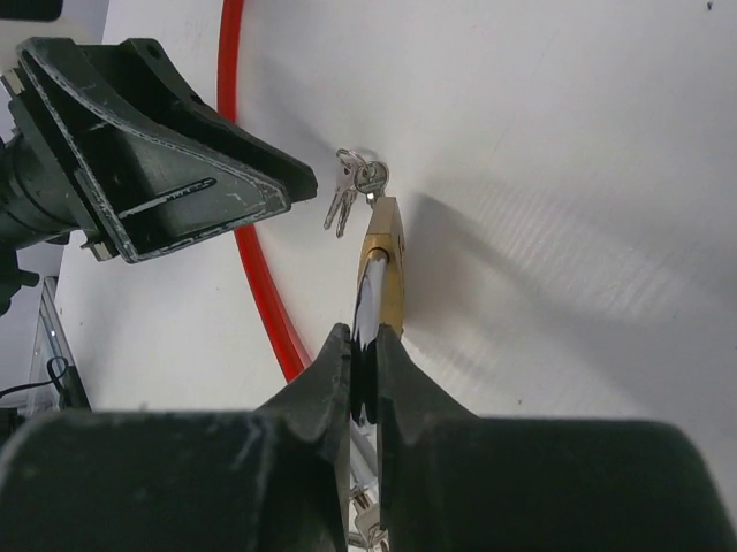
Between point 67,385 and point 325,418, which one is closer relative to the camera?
point 325,418

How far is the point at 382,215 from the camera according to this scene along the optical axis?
6.89 inches

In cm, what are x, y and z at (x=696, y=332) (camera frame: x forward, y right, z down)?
(14.4, 10.6, 1.8)

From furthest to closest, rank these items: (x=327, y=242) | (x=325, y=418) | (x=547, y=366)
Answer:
(x=327, y=242) → (x=547, y=366) → (x=325, y=418)

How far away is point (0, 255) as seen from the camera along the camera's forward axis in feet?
0.880

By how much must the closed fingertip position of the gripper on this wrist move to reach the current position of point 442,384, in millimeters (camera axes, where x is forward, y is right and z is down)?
(61, 35, 32)

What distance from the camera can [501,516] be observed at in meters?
0.030

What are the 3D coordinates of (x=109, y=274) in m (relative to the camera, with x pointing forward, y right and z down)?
(0.533, -0.312, -0.006)

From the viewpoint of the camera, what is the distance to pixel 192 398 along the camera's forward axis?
382 millimetres

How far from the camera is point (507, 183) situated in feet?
0.624

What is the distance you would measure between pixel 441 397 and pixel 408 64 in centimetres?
19.4

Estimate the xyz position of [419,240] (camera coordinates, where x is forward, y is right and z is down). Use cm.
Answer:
(22.1, 2.4, -1.9)

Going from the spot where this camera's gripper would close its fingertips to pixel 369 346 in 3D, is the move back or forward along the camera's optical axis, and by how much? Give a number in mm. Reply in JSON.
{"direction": "back", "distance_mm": 25}

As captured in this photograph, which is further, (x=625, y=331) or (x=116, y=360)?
(x=116, y=360)

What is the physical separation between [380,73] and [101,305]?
1.580 feet

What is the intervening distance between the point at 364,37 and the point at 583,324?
192 millimetres

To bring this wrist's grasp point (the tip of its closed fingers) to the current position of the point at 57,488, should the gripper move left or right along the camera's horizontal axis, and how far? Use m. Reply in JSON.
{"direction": "left", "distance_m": 0.020}

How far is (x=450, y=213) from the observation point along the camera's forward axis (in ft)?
0.685

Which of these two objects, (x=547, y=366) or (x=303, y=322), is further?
(x=303, y=322)

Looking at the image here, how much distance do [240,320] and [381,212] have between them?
0.192m

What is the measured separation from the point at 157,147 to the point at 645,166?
199 mm

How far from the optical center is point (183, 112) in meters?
0.221

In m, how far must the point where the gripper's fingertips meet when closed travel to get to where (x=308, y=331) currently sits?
0.135

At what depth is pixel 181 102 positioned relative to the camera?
22.1 cm

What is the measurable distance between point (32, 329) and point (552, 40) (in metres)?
0.932

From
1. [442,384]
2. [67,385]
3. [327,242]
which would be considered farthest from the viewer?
[67,385]

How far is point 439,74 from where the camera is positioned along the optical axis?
214 millimetres
